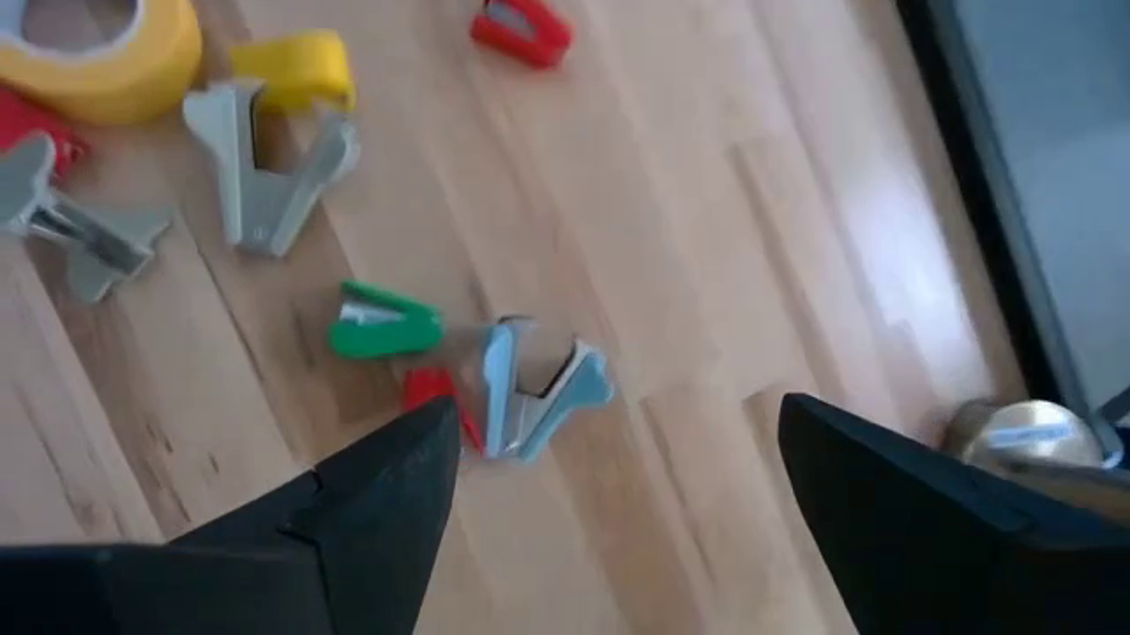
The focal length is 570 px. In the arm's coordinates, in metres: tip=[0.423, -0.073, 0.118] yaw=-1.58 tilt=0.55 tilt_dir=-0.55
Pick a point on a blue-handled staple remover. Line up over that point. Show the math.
Blue-handled staple remover: pixel (528, 388)
Going straight down, the gripper lands at: (516, 394)
Offset right in the picture: about 0.008 m
Offset up in the picture: about 0.001 m
Picture right, in the arm's axes = (cos(yaw), sin(yaw)) = (cos(-1.58), sin(-1.58)) = (-0.009, -1.000)
Picture up, in the arm's axes = (-sin(yaw), cos(yaw)) = (1.000, -0.009)
Move = offset right * picture right + offset up * picture up = 0.008 * (-0.009, -1.000) + 0.001 * (1.000, -0.009) = (0.001, -0.008) m
Goal = tip + move = (0.423, -0.073) + (0.001, -0.008) = (0.424, -0.081) m
Length of the move = sqrt(0.001^2 + (-0.008)^2) = 0.008 m
Lined up already (within 0.02 m)? 0.008 < 0.02, so yes
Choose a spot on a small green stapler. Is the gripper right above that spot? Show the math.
Small green stapler: pixel (391, 325)
Going straight down, the gripper lands at: (516, 394)
Offset right in the picture: about -0.045 m
Offset up in the picture: about 0.024 m
Picture right, in the arm's axes = (cos(yaw), sin(yaw)) = (cos(-1.58), sin(-1.58)) = (-0.009, -1.000)
Picture up, in the arm's axes = (-sin(yaw), cos(yaw)) = (1.000, -0.009)
Move = offset right * picture right + offset up * picture up = -0.045 * (-0.009, -1.000) + 0.024 * (1.000, -0.009) = (0.024, 0.045) m
Goal = tip + move = (0.423, -0.073) + (0.024, 0.045) = (0.447, -0.028) m
Length of the move = sqrt(0.024^2 + 0.045^2) = 0.051 m
Lined up (within 0.02 m)? 0.051 >= 0.02, so no
